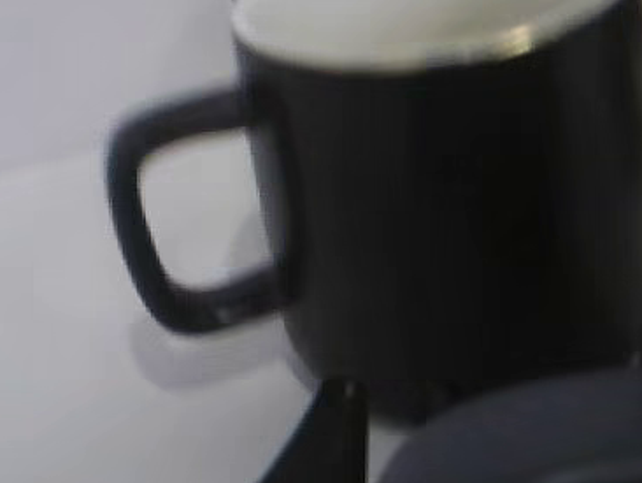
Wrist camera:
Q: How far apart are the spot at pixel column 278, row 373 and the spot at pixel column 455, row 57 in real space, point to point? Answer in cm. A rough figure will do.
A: Somewhere around 10 cm.
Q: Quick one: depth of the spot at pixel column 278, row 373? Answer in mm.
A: 208 mm from the camera.
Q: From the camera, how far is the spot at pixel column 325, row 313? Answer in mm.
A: 177 mm, roughly.
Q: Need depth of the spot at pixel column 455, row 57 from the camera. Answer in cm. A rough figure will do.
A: I'd estimate 14 cm.
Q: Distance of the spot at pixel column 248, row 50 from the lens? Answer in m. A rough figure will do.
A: Approximately 0.16 m.
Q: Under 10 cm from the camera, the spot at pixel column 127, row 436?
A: no
